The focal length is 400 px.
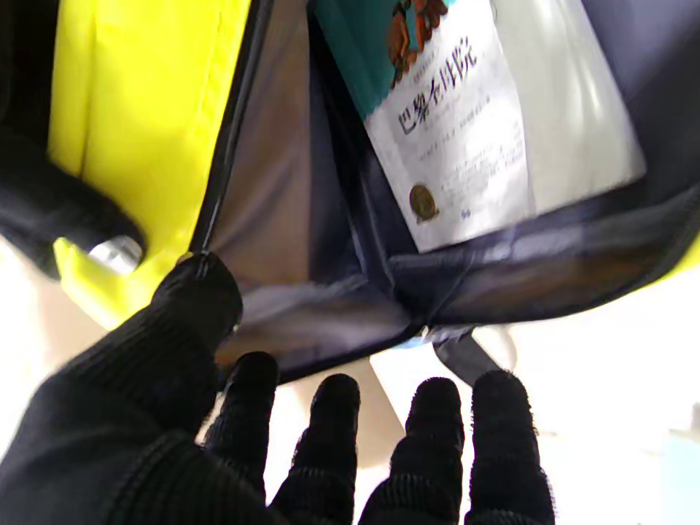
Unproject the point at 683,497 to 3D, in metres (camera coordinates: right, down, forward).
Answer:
(0.191, 0.135, 0.240)

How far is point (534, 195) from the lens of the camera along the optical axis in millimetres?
208

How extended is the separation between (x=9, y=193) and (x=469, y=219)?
21.7cm

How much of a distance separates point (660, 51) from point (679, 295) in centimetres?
11.6

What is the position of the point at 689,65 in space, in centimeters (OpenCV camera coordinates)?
(12.1, -7.0, 15.4)

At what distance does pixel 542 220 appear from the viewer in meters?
0.210

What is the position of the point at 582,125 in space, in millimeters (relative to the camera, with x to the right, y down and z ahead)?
(100, -59, 182)

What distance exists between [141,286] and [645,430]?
287 mm

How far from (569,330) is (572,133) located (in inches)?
5.45

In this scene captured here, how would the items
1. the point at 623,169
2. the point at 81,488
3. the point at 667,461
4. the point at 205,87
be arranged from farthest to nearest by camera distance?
the point at 667,461 > the point at 623,169 > the point at 205,87 > the point at 81,488

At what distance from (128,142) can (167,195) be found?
0.86 inches

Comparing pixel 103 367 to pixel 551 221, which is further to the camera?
pixel 551 221

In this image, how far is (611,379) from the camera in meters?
0.254

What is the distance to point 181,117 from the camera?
0.135m

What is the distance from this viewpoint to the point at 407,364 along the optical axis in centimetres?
49.2

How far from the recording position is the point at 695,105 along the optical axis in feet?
0.513

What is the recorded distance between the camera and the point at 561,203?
0.201 metres

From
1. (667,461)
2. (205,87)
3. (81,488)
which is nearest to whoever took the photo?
(81,488)

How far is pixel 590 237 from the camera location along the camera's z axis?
19.7 centimetres

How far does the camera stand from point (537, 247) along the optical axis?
21.8cm

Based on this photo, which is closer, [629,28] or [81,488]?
[81,488]

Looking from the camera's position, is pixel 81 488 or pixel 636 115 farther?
pixel 636 115

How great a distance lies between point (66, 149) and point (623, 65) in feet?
0.690
